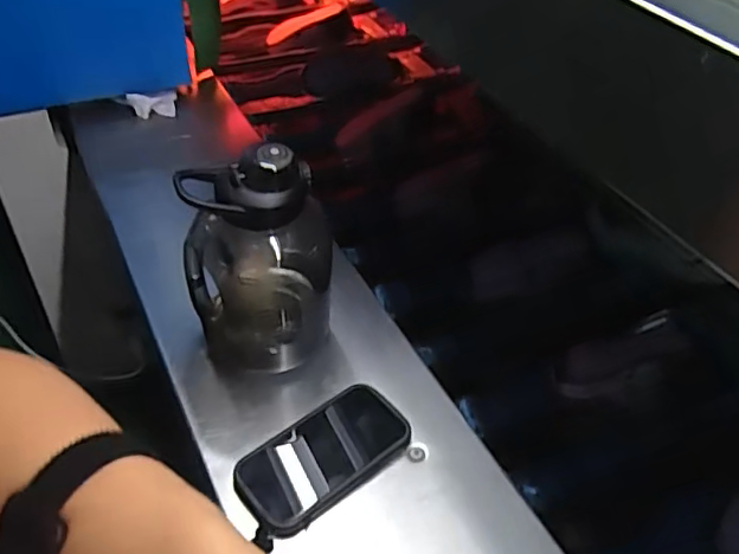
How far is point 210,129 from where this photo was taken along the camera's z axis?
102.2 centimetres

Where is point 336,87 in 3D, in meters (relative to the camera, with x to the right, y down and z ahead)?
(-0.059, -0.348, 1.213)

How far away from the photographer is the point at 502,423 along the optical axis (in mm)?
689

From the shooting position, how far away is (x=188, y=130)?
3.359 feet

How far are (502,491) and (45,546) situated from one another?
16.75 inches

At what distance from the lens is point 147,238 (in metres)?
0.951

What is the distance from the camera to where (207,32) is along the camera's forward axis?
1160 mm

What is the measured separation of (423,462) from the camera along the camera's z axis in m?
0.602

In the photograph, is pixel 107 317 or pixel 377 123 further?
pixel 107 317

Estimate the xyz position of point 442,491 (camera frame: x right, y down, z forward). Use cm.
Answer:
(6.4, 18.9, 58.1)

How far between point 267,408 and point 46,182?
67.6cm

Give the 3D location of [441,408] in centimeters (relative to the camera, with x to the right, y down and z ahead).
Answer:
(7.2, 13.2, 66.2)

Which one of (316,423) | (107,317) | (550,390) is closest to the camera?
(316,423)

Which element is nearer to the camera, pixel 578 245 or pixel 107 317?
pixel 578 245

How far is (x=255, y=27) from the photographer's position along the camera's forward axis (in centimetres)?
136.8

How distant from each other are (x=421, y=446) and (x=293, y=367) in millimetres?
149

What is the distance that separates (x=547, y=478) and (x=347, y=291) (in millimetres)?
283

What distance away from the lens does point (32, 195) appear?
1088 millimetres

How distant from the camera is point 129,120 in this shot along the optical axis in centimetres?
103.0

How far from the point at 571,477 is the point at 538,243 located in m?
0.307

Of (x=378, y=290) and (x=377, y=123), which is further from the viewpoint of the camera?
(x=377, y=123)

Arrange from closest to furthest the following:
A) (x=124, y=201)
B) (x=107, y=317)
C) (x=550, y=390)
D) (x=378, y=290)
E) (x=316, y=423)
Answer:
1. (x=316, y=423)
2. (x=550, y=390)
3. (x=378, y=290)
4. (x=124, y=201)
5. (x=107, y=317)

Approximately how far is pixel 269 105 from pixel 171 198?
395 millimetres
